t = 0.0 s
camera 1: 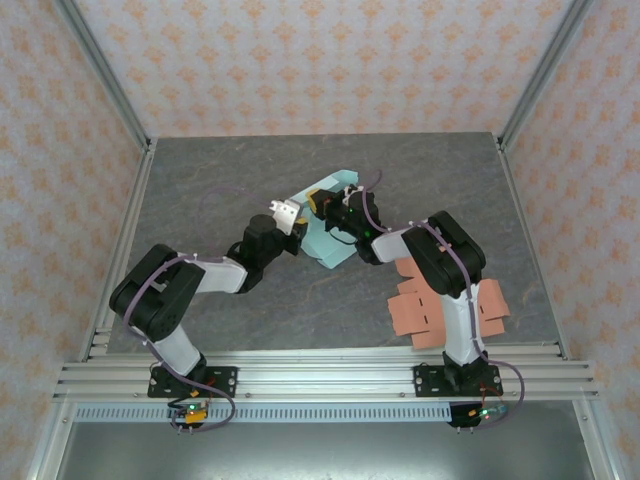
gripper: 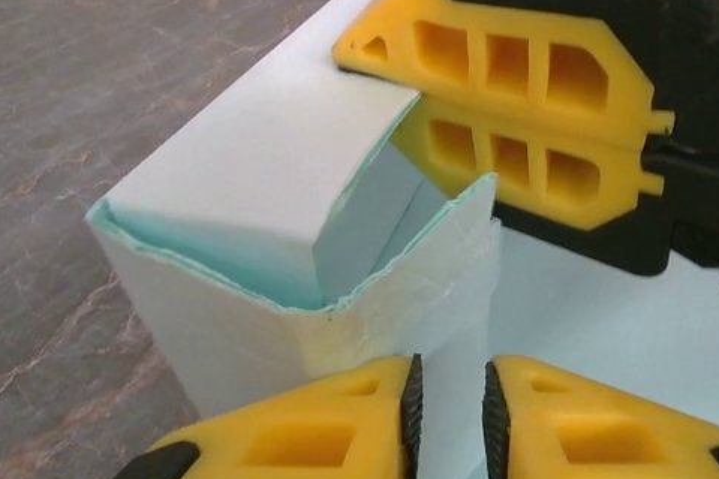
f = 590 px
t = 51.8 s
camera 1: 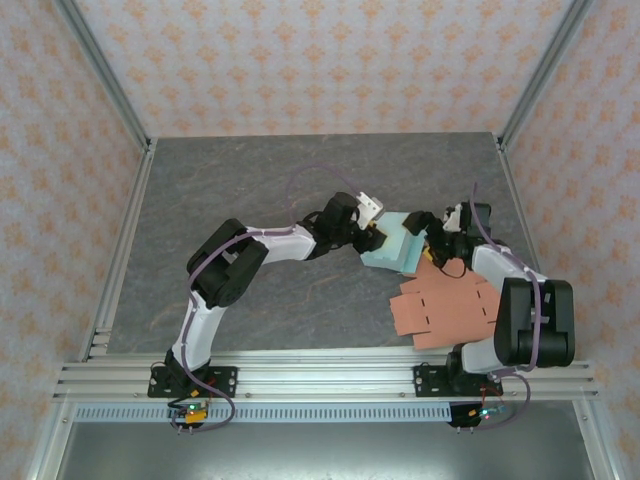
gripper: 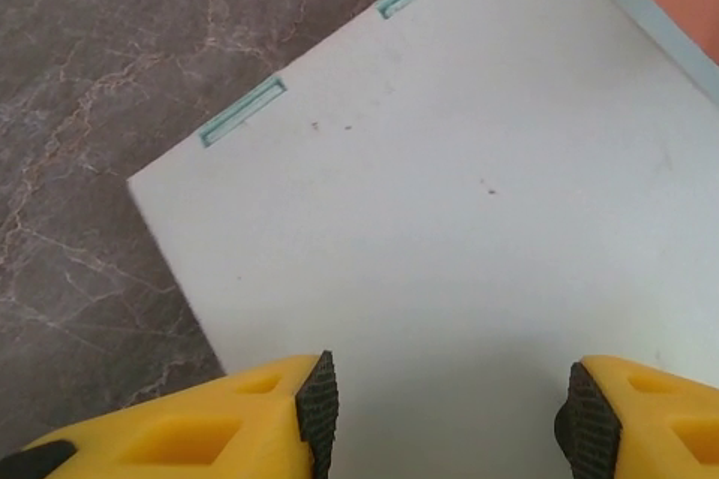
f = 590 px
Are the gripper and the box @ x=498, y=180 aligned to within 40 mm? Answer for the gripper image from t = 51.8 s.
yes
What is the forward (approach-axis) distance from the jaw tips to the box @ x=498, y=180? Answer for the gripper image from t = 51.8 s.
37 mm from the fingertips.
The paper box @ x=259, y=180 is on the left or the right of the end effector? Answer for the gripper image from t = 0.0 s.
I'd say left.
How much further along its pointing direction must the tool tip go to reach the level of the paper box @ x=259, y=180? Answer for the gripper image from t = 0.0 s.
About 9 mm, forward only.
